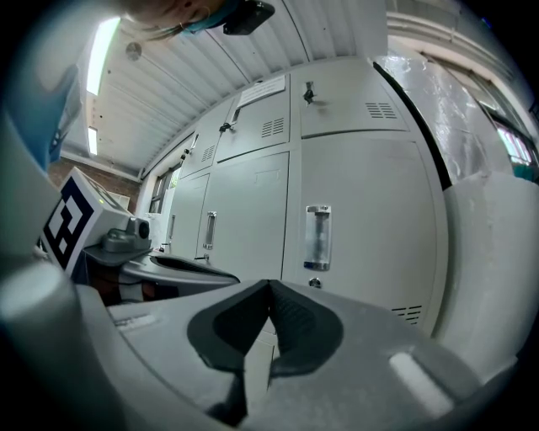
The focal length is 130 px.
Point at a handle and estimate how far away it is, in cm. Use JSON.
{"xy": [317, 237], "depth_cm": 22.1}
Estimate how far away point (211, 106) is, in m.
1.439
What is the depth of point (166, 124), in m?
1.633
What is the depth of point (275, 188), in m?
0.282
